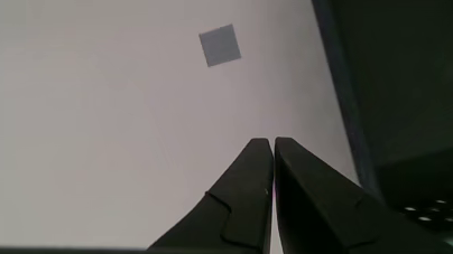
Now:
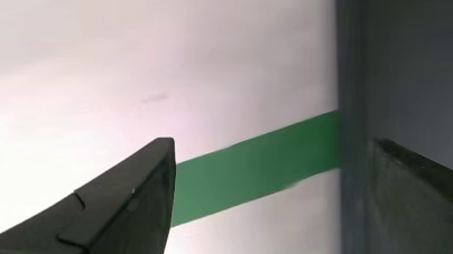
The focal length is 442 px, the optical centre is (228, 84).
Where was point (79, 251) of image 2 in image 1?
on the gripper
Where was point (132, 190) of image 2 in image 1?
on the gripper
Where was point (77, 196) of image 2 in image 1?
on the gripper
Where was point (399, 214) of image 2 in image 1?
on the gripper
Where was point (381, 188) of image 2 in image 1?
on the gripper
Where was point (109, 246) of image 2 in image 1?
on the gripper
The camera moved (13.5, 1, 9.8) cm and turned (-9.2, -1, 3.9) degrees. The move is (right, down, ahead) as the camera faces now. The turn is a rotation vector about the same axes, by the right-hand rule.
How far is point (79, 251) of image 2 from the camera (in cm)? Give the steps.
In image 1: it moves with the camera, so can't triangulate
Depth ~ 5.5 cm
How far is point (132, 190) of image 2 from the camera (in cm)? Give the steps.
In image 1: it moves with the camera, so can't triangulate
Depth ~ 7.4 cm
